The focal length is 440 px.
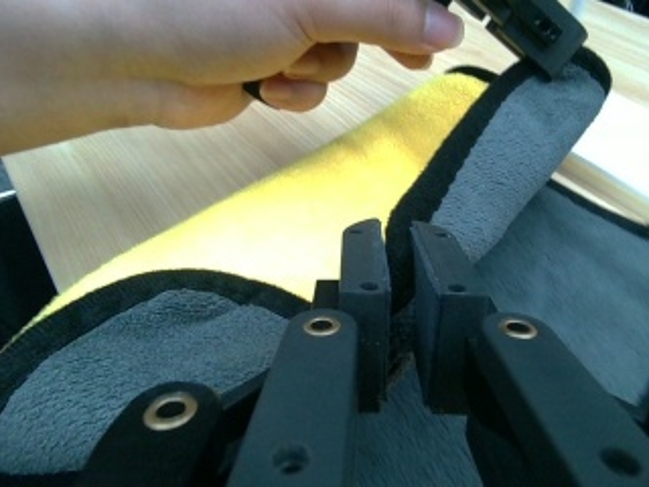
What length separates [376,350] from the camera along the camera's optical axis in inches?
3.18

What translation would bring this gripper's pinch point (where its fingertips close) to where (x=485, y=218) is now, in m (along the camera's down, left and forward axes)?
(-0.015, -0.040, 0.041)

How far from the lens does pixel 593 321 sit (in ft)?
0.636

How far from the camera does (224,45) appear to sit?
0.153 meters

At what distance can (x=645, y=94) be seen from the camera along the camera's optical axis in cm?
34.1

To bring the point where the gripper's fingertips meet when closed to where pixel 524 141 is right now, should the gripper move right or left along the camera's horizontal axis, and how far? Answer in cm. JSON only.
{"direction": "right", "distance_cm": 6.3}

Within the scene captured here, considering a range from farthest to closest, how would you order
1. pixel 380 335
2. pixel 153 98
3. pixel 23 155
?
1. pixel 23 155
2. pixel 153 98
3. pixel 380 335

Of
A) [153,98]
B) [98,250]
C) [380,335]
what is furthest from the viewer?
[98,250]

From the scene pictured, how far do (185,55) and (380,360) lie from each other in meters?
0.127

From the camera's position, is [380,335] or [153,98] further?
[153,98]

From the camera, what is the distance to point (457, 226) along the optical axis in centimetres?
14.4

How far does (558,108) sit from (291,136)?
0.165 metres

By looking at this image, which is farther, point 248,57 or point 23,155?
point 23,155

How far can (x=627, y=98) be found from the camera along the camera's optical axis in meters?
0.335

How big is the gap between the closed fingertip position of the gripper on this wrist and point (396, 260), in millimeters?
6

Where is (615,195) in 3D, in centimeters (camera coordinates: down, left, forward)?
(-2.8, -17.3, 24.9)

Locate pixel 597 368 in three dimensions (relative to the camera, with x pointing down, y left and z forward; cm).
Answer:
(5.3, -11.6, 17.8)

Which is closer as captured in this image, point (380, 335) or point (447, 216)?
point (380, 335)

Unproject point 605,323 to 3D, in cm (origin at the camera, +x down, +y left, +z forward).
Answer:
(3.7, -13.0, 19.3)

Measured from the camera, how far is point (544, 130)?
178mm

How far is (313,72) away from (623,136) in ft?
0.724

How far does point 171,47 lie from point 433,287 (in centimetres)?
12.6

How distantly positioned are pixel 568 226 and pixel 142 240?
0.228 m

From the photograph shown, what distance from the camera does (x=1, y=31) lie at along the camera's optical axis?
0.138 meters

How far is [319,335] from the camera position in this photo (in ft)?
0.228

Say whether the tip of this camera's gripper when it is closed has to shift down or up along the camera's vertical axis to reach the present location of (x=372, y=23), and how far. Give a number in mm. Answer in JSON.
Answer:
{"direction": "up", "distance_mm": 87}

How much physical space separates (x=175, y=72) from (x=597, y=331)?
205 mm
